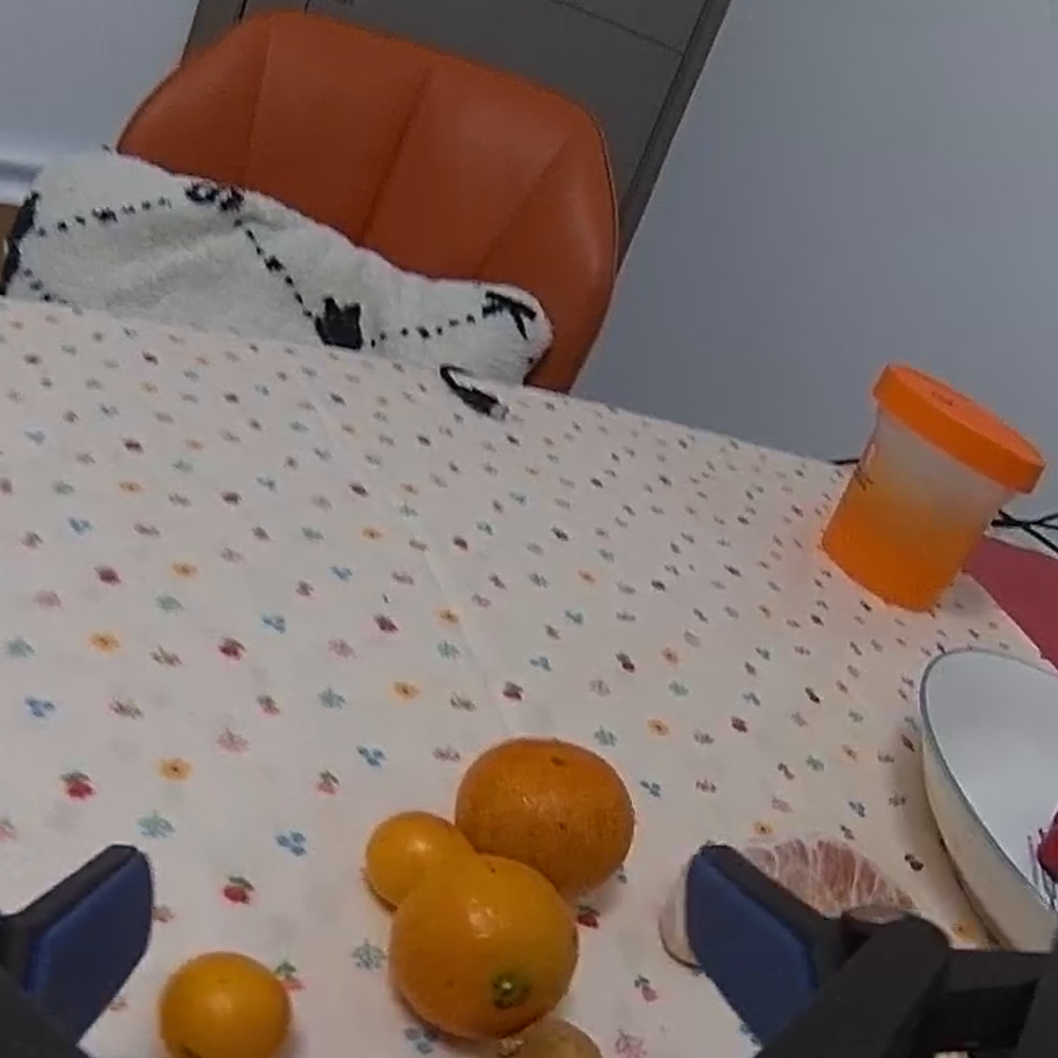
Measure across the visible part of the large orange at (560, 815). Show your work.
Real size ~ 4.3 cm
Edges: (470, 765), (628, 852)
Size in pixels = sqrt((628 - 470)**2 + (852 - 765)**2) = 180 px
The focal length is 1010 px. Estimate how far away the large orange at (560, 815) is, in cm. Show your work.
Distance from the camera = focal length * real size / size in pixels = 1010 * 4.3 / 180 = 24.1 cm
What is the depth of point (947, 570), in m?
0.488
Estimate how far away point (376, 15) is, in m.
1.428
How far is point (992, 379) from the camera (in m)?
1.065
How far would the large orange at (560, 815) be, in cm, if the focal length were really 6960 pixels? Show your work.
Distance from the camera = focal length * real size / size in pixels = 6960 * 4.3 / 180 = 166.3 cm
